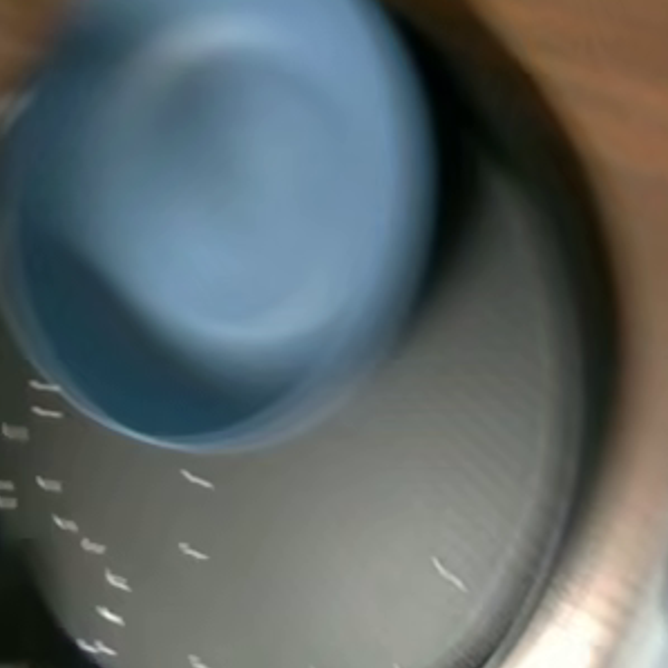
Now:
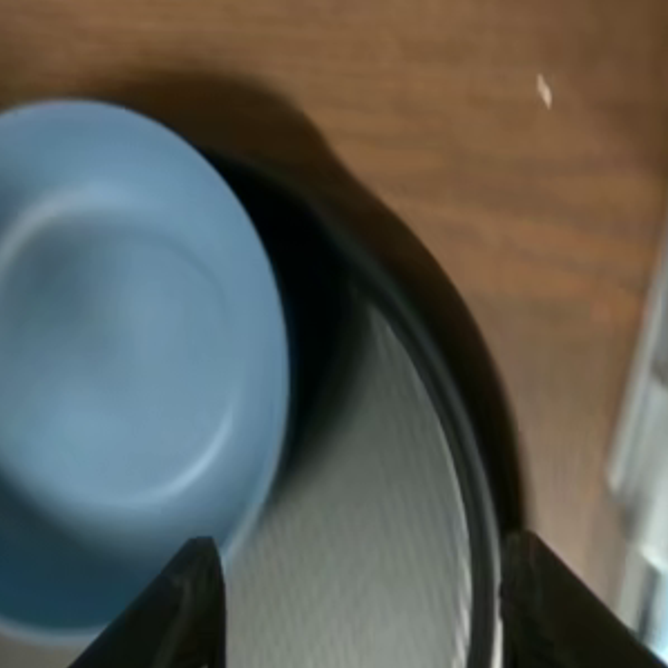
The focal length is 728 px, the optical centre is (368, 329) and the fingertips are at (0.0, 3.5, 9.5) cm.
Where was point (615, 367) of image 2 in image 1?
out of view
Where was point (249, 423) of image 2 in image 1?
[361, 286]
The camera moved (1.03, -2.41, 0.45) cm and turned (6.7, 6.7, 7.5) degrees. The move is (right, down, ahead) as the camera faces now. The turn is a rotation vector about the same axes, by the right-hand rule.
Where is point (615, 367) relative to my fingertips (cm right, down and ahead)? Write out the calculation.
In image 1: out of view, so can't triangulate
Depth by eye: about 25.8 cm
Right of the camera = (x - centre x) * depth / focal length = (615 - 368) * 25.8 / 728 = 8.8 cm
Down from the camera = (y - centre y) * depth / focal length = (367 - 329) * 25.8 / 728 = 1.3 cm
Offset = (right, down, depth) - fingertips = (8.8, 1.3, 25.8) - (0.0, 3.5, 9.5) = (8.8, -2.2, 16.3) cm
Between the fingers? no
